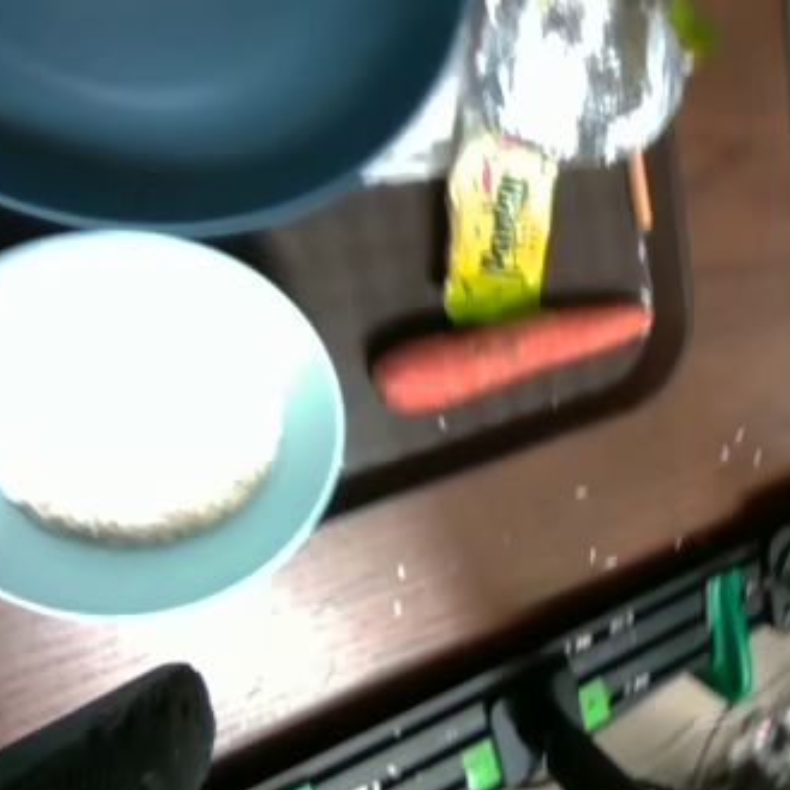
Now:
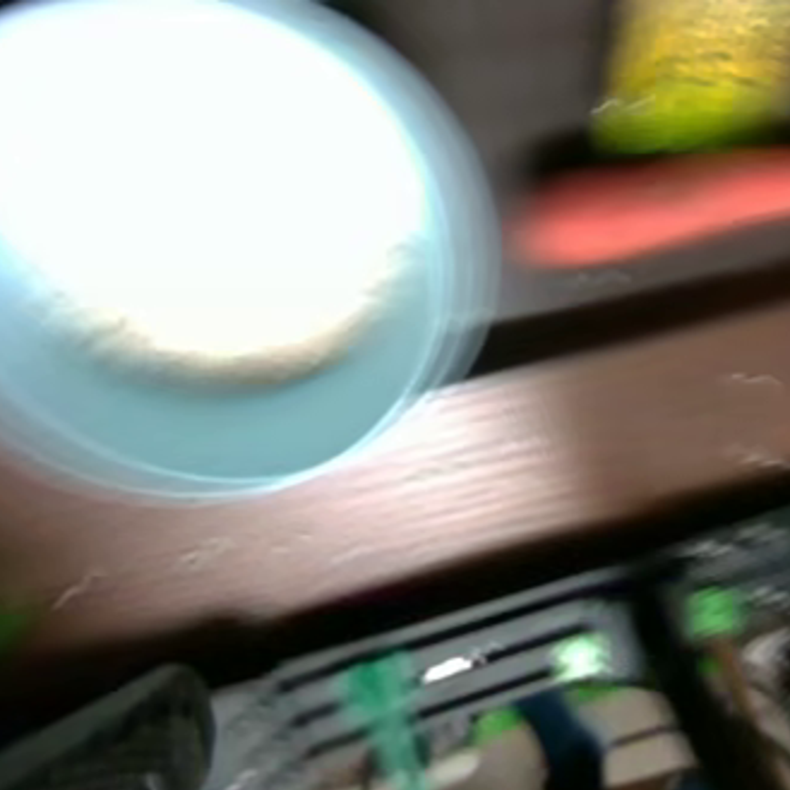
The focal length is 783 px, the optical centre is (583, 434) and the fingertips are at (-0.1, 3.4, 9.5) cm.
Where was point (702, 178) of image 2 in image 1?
[505, 338]
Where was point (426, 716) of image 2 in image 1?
out of view
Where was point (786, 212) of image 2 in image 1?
[568, 356]
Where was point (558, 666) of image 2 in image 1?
[471, 775]
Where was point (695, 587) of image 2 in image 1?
[577, 681]
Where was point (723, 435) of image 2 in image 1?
[571, 543]
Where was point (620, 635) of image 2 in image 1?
[512, 738]
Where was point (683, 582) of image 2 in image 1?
[567, 675]
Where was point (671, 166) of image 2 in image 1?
[484, 331]
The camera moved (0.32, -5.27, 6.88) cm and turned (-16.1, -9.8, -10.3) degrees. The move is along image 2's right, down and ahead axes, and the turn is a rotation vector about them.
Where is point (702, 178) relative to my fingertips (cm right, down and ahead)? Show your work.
Same point in image 1: (505, 338)
Lens distortion: small
With the camera's turn undone = (505, 338) rotated by (16.1, 9.8, 10.3) degrees = (680, 100)
Shift in y = 100 − 178 = -78 px
Pixels from centre = 100 − 434 = -334 px
Depth = (focal length × move down − pixels from centre × move ahead) ÷ shift = (783 × (-5.27) − (-334) × 6.88) ÷ (-78) = (-4126.41 − (-2297.92)) ÷ (-78) = -1828.49 ÷ (-78) = 23.4 cm
Right of the camera = (x − centre x) × depth ÷ focal length = (702 − 583) × 23.4 ÷ 783 = 3.6 cm
Down from the camera = (y − centre y) × depth ÷ focal length = (178 − 434) × 23.4 ÷ 783 = -7.7 cm
From the fingertips = (right, down, depth) − fingertips = (3.6, -7.7, 23.4) − (-0.1, 3.4, 9.5) = (3.7, -11.1, 13.9) cm
Between the fingers? no
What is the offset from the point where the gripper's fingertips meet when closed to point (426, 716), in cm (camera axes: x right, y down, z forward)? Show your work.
Same point in image 1: out of view, so can't triangulate
Depth by eye ≈ 32.5 cm
Right of the camera = (x − centre x) × depth ÷ focal length = (426 − 583) × 32.5 ÷ 783 = -6.5 cm
Down from the camera = (y − centre y) × depth ÷ focal length = (716 − 434) × 32.5 ÷ 783 = 11.7 cm
From the fingertips = (right, down, depth) − fingertips = (-6.5, 11.7, 32.5) − (-0.1, 3.4, 9.5) = (-6.4, 8.3, 23.0) cm
Between the fingers? no
